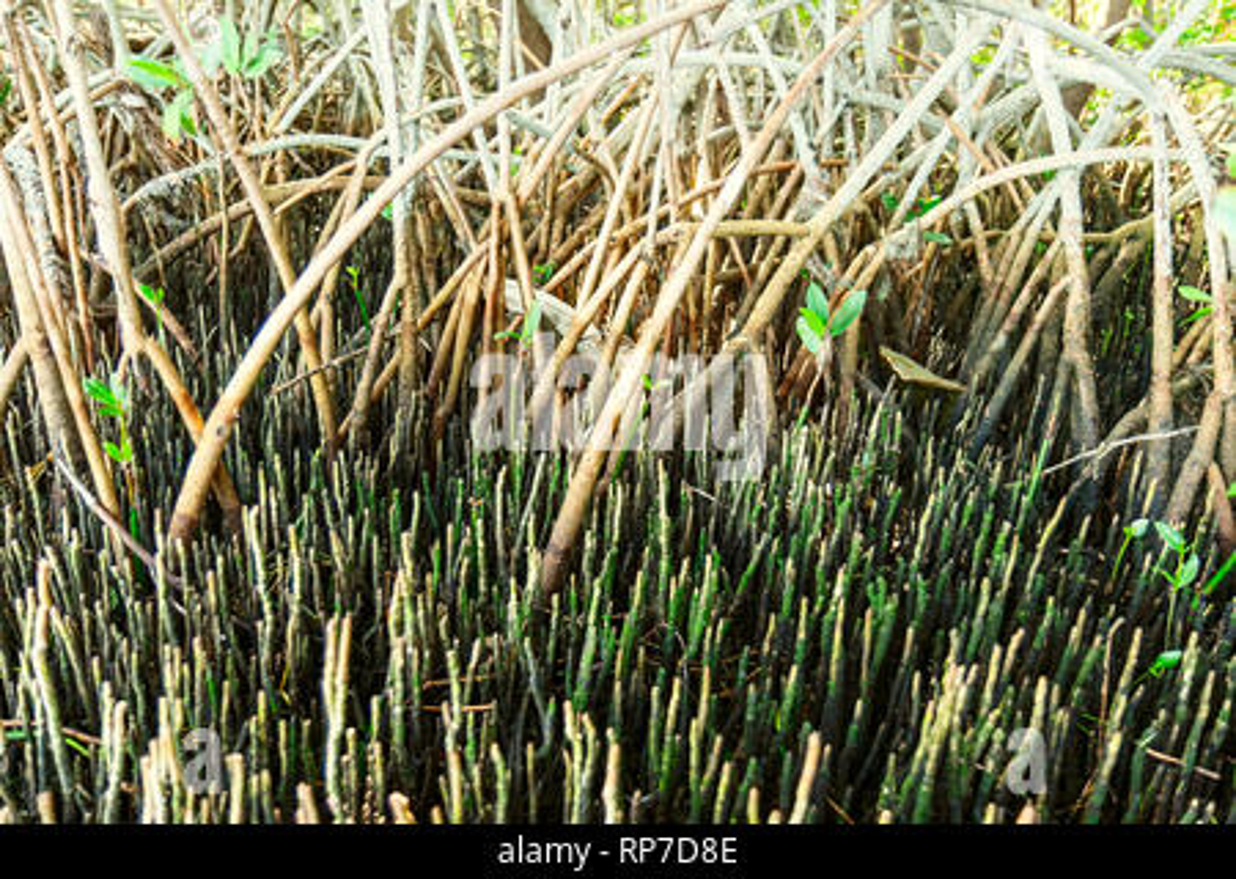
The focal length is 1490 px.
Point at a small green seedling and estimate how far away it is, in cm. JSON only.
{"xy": [210, 59], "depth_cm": 257.7}
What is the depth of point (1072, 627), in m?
2.42
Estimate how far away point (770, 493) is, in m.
2.72
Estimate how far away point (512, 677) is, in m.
2.31
